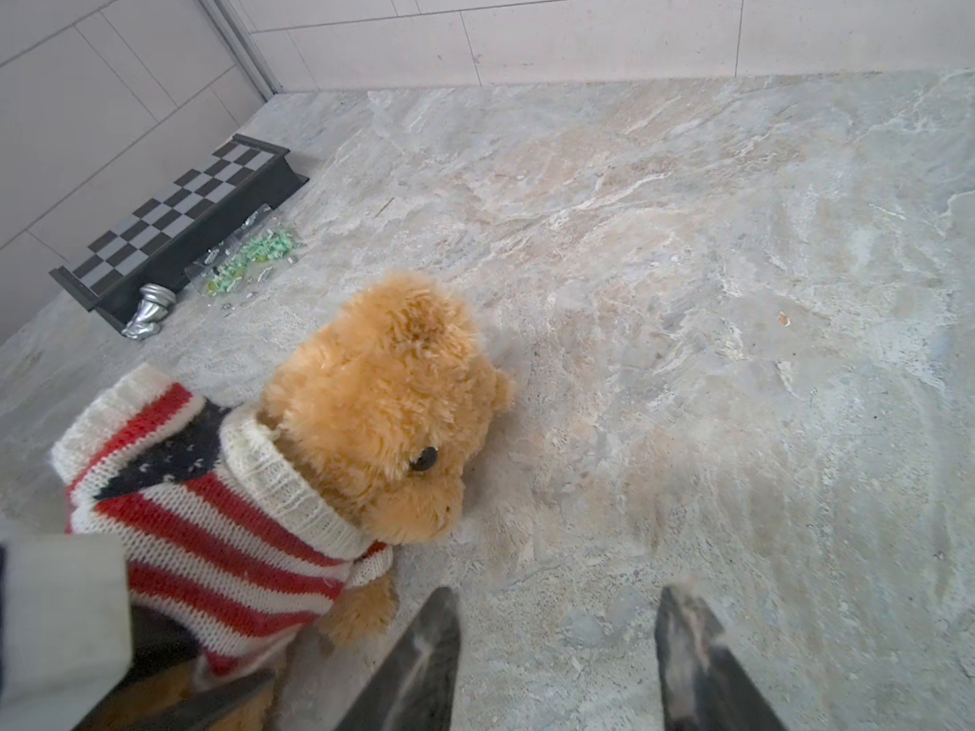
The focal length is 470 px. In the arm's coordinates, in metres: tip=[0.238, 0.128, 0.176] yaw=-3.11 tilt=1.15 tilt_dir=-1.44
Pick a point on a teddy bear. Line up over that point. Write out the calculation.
Teddy bear: at (262, 504)
Spot straight below the gripper: (619, 688)
Gap right in the image ≈ -0.127 m
Gap up in the image ≈ 0.052 m
Image right, in the arm's axes = (cos(yaw), sin(yaw)) = (cos(-3.11), sin(-3.11)) = (-1.000, -0.032)
Image up, in the arm's axes = (-sin(yaw), cos(yaw)) = (0.032, -1.000)
Move = gap right * image right + gap up * image up = -0.127 * (-1.000, -0.032) + 0.052 * (0.032, -1.000) = (0.129, -0.048) m
Target = tip + move = (0.238, 0.128) + (0.129, -0.048) = (0.367, 0.080) m
Length of the move = sqrt(0.129^2 + (-0.048)^2) = 0.138 m
Lined up already (within 0.02 m)? 0.138 >= 0.02, so no
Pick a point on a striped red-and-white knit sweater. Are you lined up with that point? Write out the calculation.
Striped red-and-white knit sweater: at (243, 556)
Spot straight below the gripper: (619, 688)
Gap right in the image ≈ -0.135 m
Gap up in the image ≈ 0.036 m
Image right, in the arm's axes = (cos(yaw), sin(yaw)) = (cos(-3.11), sin(-3.11)) = (-1.000, -0.032)
Image up, in the arm's axes = (-sin(yaw), cos(yaw)) = (0.032, -1.000)
Move = gap right * image right + gap up * image up = -0.135 * (-1.000, -0.032) + 0.036 * (0.032, -1.000) = (0.136, -0.032) m
Target = tip + move = (0.238, 0.128) + (0.136, -0.032) = (0.374, 0.096) m
Length of the move = sqrt(0.136^2 + (-0.032)^2) = 0.140 m
Lined up (within 0.02 m)? 0.140 >= 0.02, so no
